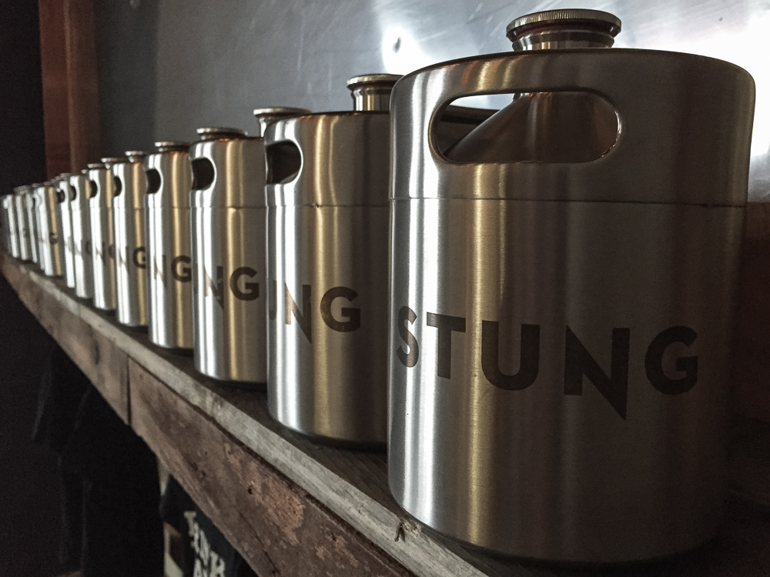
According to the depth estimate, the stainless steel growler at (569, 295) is 35.1cm from the camera.
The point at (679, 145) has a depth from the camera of 35.0cm.
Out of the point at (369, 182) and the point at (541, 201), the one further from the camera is the point at (369, 182).
